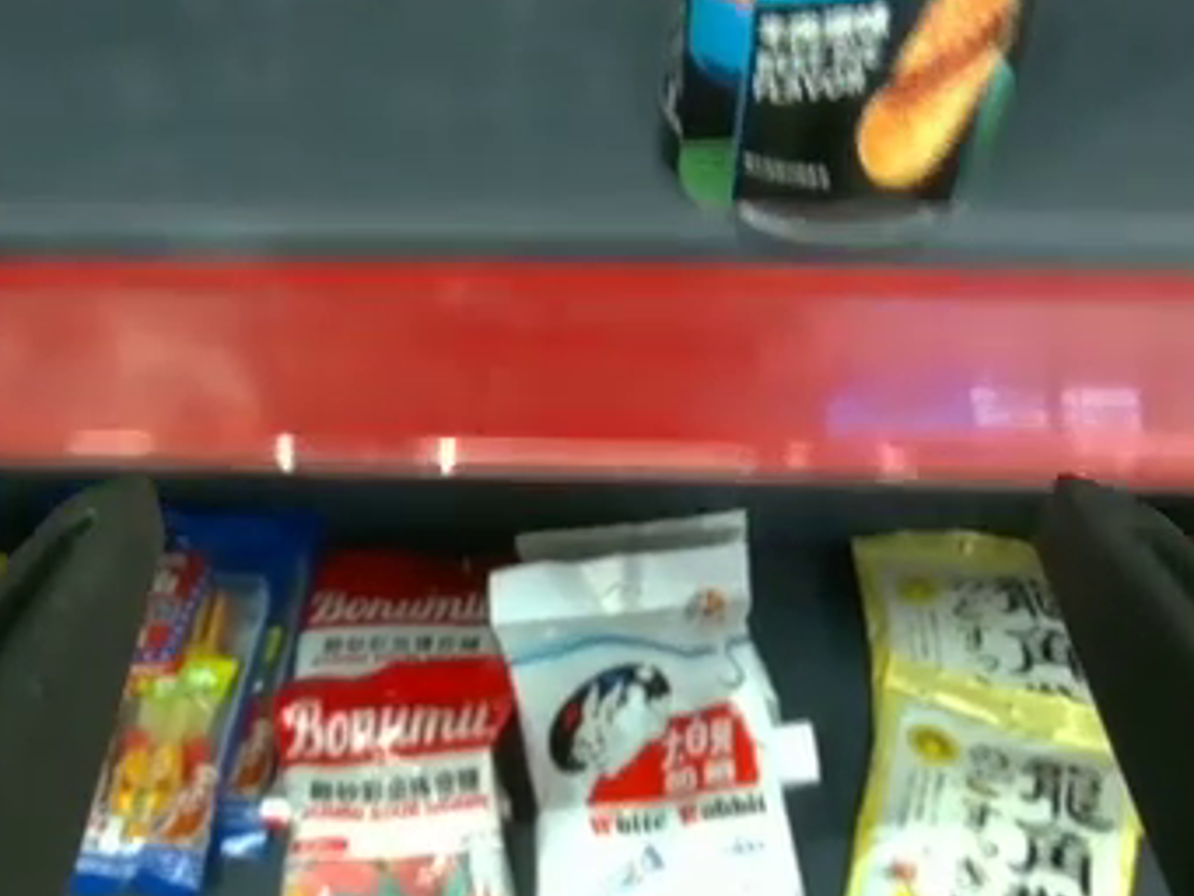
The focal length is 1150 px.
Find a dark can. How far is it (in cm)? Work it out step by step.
Location: (845, 61)
Opposite edges: (674, 71), (1010, 71)
Size in the image = 1010 - 674 = 336 px
Physical size ≈ 7.5 cm
Depth = focal length · physical size / size in the image = 1150 · 7.5 / 336 = 25.7 cm
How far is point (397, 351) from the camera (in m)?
0.294
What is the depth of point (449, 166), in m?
0.295
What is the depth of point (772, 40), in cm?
25.3
